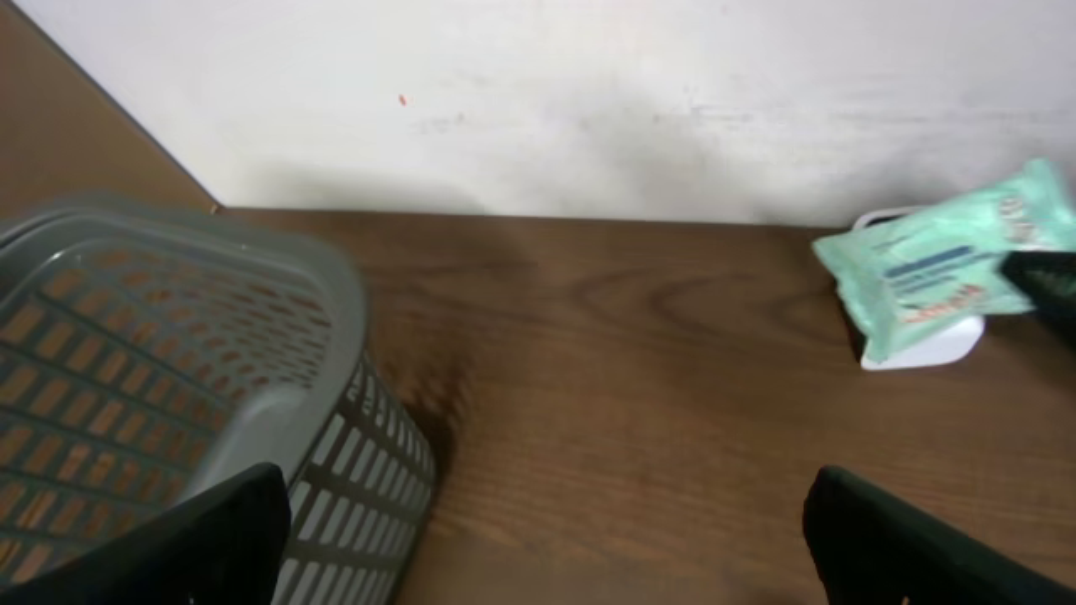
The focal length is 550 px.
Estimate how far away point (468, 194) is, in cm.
63.8
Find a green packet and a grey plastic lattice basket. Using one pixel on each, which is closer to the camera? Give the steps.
Green packet: pixel (913, 266), depth ≈ 32.3 cm
Grey plastic lattice basket: pixel (189, 372), depth ≈ 47.9 cm
Compare the depths: 32.3 < 47.9
Answer: green packet
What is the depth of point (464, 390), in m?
0.549
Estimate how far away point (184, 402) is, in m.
0.483
